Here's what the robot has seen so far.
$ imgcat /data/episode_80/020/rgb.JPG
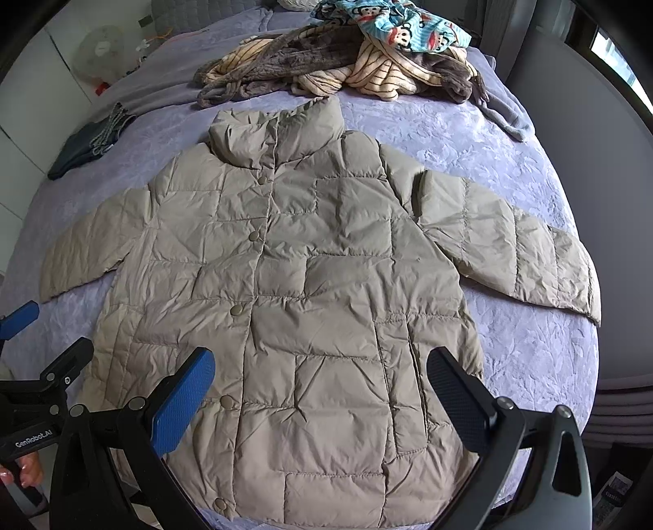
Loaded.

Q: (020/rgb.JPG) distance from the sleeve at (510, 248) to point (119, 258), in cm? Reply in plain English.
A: It's about 59.6 cm.
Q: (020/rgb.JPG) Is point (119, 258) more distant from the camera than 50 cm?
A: no
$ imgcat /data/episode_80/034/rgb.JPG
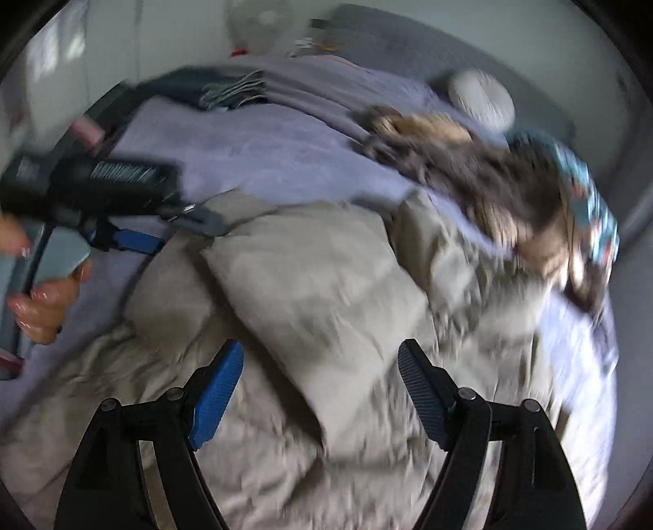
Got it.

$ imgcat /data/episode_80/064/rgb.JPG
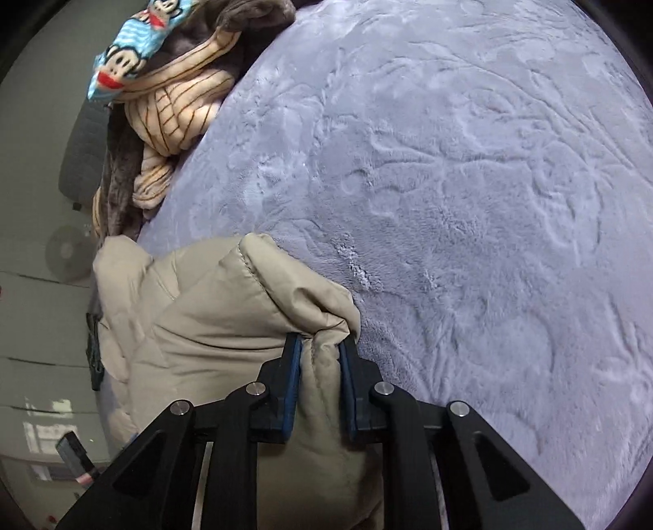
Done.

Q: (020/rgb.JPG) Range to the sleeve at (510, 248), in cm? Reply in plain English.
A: 27.7 cm from the camera.
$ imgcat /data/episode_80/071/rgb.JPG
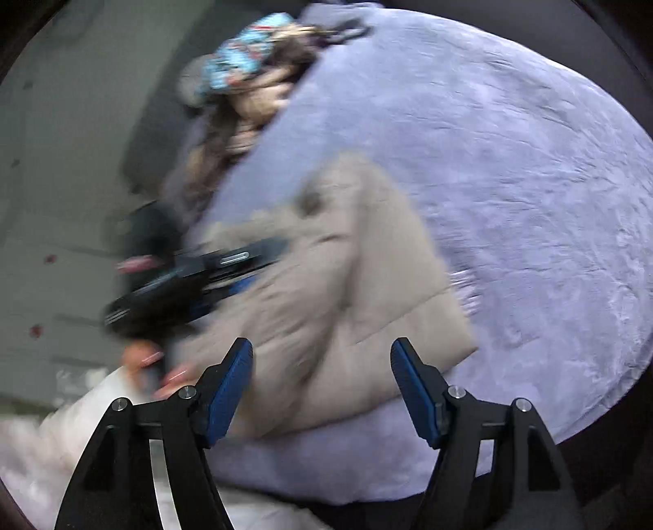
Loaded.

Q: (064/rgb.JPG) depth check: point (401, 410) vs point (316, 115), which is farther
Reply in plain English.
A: It would be point (316, 115).
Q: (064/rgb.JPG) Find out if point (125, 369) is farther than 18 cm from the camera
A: yes
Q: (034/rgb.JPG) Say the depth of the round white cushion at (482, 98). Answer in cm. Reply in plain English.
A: Around 76.8 cm.
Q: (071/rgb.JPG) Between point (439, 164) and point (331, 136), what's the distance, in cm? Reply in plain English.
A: I get 22.9 cm.
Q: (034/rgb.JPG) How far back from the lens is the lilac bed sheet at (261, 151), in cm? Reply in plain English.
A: About 34.4 cm from the camera.
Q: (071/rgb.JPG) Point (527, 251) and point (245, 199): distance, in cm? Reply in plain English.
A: Around 57.4 cm, point to point.
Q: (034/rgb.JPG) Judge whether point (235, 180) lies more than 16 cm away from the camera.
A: yes
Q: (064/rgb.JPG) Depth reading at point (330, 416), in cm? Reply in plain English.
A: 7.9 cm, roughly.
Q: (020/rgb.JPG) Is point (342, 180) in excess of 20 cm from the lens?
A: yes
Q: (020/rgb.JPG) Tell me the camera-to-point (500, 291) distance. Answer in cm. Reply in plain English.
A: Roughly 28.2 cm from the viewpoint.
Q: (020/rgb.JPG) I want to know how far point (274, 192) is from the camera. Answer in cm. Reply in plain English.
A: The camera is 34.2 cm from point (274, 192).
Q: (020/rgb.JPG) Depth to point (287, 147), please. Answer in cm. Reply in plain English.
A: About 33.5 cm from the camera.
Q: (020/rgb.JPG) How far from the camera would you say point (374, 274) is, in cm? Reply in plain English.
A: Close to 26.9 cm.
